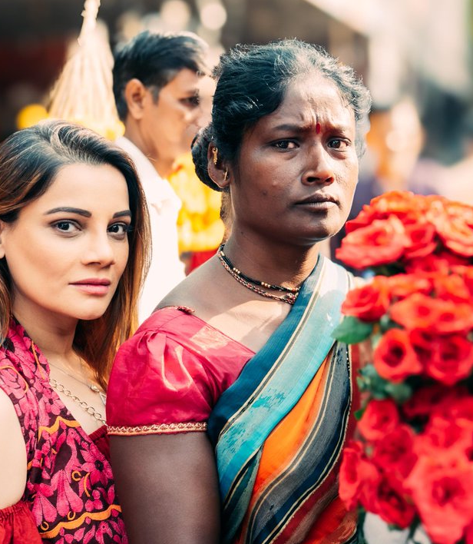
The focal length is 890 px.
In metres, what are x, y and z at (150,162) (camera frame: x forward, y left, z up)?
(2.83, 0.27, 0.34)

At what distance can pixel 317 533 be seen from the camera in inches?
62.1

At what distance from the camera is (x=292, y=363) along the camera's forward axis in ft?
5.14

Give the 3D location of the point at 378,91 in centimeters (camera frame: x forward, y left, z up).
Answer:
(944, -148, 188)

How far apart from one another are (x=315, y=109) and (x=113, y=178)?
464 mm

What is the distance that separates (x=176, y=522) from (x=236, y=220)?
1.97ft

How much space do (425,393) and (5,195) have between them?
94cm

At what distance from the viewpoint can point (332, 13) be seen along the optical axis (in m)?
9.05

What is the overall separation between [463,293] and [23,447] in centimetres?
84

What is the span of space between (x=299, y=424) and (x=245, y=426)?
0.31ft

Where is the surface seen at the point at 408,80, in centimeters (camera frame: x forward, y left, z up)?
(1116, -212, 237)

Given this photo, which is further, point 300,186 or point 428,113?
point 428,113

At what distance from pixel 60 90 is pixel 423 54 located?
27.0 feet

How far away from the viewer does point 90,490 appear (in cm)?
170

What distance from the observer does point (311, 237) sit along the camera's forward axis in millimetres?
1658

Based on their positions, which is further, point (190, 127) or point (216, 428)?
point (190, 127)

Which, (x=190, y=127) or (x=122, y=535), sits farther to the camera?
(x=190, y=127)

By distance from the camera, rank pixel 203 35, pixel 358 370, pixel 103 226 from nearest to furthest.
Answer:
pixel 358 370 → pixel 103 226 → pixel 203 35

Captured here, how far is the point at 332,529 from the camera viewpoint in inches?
62.1

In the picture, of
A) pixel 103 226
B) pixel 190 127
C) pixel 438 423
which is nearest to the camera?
pixel 438 423

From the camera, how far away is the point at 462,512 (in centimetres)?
118

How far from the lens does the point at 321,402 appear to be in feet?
5.13

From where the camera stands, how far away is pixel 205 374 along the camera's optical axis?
61.2 inches
